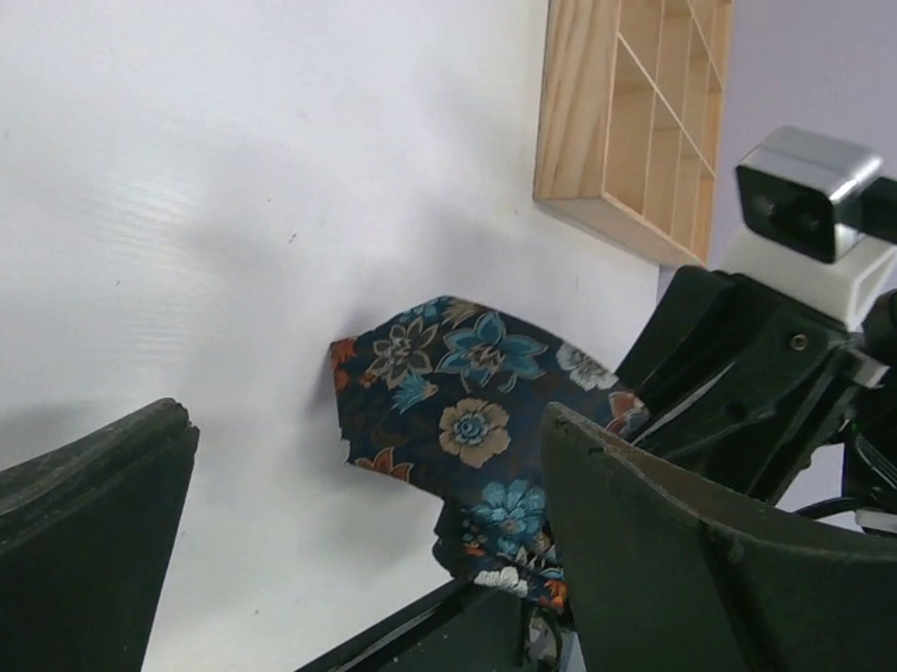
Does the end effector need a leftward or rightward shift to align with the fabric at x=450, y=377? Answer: right
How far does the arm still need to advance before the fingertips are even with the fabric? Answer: 2.3 inches
